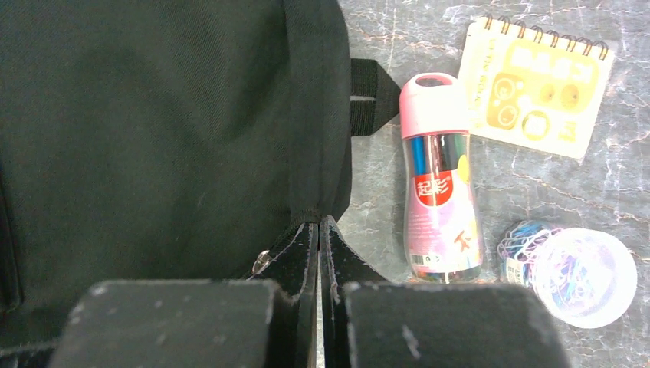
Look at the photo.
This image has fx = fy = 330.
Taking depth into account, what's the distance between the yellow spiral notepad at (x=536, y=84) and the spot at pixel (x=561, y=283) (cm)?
roughly 13.7 cm
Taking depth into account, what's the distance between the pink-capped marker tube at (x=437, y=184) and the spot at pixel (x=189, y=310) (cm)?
roughly 19.0 cm
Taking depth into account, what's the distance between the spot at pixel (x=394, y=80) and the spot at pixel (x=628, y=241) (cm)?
roughly 22.5 cm
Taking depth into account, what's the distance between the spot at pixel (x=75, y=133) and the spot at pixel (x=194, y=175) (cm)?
roughly 7.0 cm
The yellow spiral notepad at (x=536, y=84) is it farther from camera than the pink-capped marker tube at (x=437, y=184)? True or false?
true
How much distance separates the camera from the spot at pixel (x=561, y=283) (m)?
roughly 0.205 m
